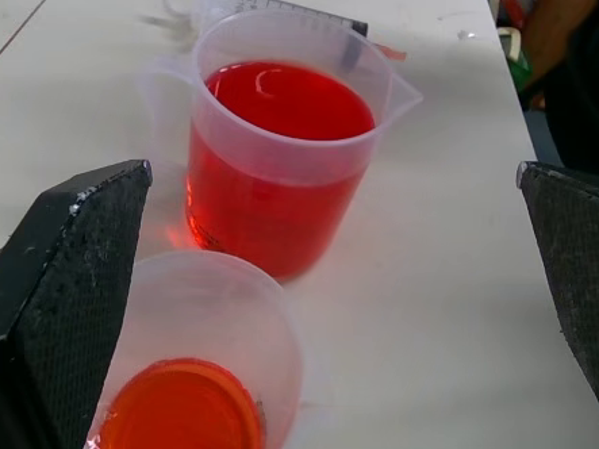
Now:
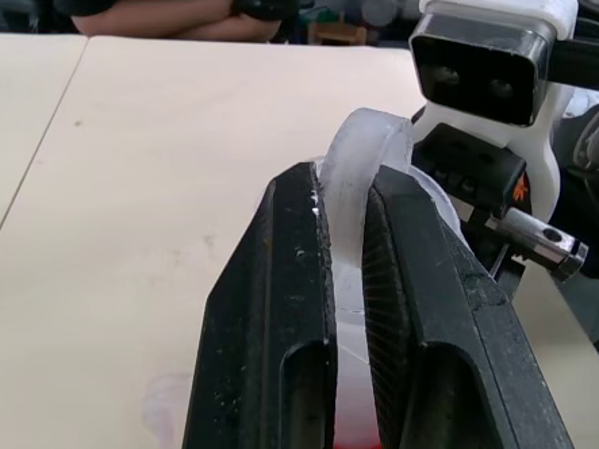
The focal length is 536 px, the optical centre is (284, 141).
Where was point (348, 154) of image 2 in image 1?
moved
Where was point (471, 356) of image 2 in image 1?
on the gripper
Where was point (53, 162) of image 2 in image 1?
out of view
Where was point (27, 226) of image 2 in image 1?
out of view
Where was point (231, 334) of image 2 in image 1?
on the gripper
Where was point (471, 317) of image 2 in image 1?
on the gripper
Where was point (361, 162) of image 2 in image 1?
moved
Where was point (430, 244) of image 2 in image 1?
on the gripper
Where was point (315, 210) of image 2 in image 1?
on the gripper
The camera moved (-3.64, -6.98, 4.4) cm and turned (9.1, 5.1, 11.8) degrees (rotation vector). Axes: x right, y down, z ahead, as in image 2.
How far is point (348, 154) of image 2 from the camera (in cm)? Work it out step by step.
In image 1: it moved, so can't triangulate
Depth by eye: about 9.3 cm
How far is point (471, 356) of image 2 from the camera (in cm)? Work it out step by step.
In image 1: it moves with the camera, so can't triangulate
Depth by eye: about 5.9 cm
